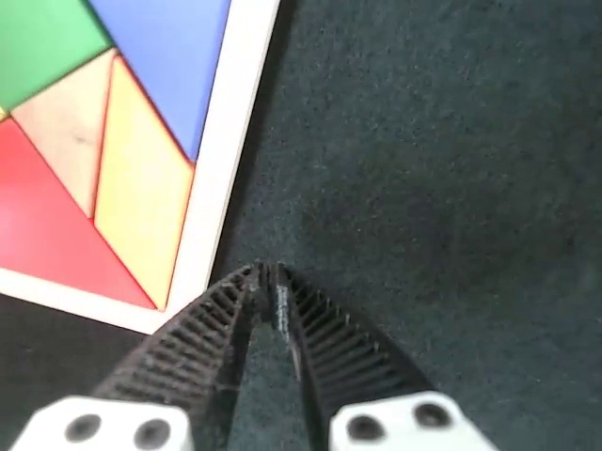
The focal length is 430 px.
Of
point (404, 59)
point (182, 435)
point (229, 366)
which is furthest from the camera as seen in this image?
point (404, 59)

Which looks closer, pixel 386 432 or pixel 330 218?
pixel 386 432

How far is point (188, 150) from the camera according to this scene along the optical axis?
127 millimetres

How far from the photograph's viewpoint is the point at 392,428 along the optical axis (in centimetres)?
7.3

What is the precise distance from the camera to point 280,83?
0.120m

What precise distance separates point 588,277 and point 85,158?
16.6cm

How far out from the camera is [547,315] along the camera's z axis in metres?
0.149

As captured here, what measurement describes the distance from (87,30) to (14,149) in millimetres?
43

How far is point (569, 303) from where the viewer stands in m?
0.147

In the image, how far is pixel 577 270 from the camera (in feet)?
0.465

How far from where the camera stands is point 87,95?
0.400 feet

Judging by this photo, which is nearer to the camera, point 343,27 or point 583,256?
point 343,27

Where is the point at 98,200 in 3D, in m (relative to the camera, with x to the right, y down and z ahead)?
(-0.061, -0.006, 0.134)

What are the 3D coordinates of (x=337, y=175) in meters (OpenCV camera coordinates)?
(0.013, -0.013, 0.130)

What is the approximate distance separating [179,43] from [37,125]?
0.049 meters

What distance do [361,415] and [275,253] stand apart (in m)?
0.071

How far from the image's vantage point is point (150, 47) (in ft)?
0.384

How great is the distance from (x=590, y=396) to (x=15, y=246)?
21.3 centimetres

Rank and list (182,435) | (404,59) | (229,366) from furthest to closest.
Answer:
1. (404,59)
2. (229,366)
3. (182,435)

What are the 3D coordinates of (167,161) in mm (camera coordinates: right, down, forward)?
(-38, -17, 129)

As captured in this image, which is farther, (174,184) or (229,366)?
(174,184)

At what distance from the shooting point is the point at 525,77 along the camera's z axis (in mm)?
119
